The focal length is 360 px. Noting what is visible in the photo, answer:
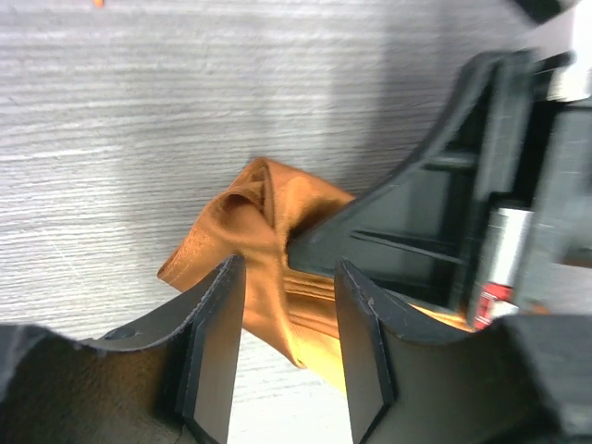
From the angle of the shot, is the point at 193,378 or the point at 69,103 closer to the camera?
the point at 193,378

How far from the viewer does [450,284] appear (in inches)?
5.86

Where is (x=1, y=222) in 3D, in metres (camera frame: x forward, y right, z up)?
(0.166, -0.136, 0.001)

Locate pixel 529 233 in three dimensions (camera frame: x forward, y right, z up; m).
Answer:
(0.121, 0.078, -0.003)

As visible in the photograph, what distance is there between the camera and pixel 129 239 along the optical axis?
0.178m

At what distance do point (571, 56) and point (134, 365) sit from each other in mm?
144

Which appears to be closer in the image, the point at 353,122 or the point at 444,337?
the point at 444,337

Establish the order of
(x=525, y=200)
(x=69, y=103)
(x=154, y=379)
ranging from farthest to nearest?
(x=69, y=103)
(x=525, y=200)
(x=154, y=379)

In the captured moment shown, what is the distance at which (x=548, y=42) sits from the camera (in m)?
0.126

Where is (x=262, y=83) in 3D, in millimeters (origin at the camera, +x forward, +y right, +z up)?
(179, -17, 69)

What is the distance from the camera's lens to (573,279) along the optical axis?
0.774 ft

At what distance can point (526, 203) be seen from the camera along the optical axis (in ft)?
0.408

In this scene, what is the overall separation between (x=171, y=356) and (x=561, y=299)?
26.4 cm

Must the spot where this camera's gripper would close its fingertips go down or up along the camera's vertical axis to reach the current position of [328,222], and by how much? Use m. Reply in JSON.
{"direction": "up", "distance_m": 0.019}

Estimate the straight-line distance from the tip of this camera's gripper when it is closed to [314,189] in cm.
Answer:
4.7

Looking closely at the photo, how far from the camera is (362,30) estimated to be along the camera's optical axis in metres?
0.184

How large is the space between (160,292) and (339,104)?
13.4 cm

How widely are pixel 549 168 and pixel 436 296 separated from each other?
0.067 m

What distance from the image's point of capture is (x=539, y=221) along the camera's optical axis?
0.120 metres

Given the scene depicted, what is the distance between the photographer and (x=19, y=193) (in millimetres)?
165

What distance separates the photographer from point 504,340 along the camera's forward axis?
0.122 feet

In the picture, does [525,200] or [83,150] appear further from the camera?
[83,150]

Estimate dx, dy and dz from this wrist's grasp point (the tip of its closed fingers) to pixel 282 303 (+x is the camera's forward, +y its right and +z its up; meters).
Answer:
(0.026, -0.004, -0.020)

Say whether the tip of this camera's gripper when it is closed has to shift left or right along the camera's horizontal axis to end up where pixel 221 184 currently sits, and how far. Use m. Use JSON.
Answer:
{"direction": "left", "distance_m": 0.035}

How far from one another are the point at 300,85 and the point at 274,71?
14mm

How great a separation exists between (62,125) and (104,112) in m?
0.019

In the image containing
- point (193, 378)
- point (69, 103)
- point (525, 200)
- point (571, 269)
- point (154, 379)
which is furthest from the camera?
point (571, 269)
